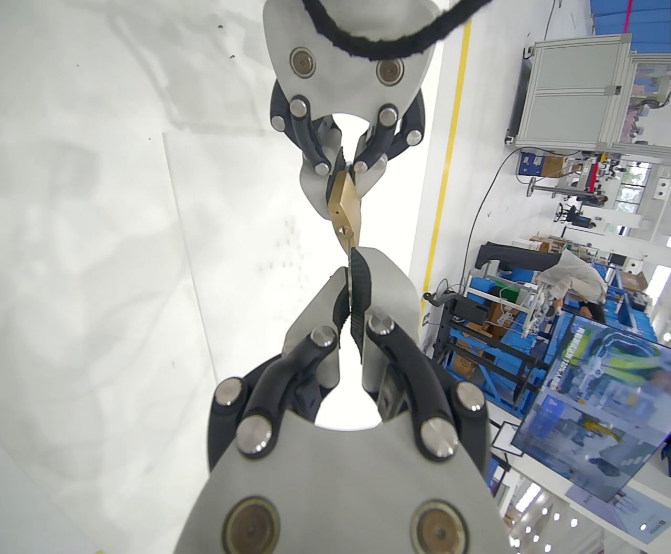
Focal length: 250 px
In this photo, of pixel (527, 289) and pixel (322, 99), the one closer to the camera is pixel (322, 99).
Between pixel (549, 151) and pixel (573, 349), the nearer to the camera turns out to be pixel (573, 349).
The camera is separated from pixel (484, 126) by 2.18 metres.
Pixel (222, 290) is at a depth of 0.27 metres.
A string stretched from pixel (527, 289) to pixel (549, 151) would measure 1.63 metres.
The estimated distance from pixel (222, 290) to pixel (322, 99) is 0.23 metres.
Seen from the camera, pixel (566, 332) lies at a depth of 1.68 metres.
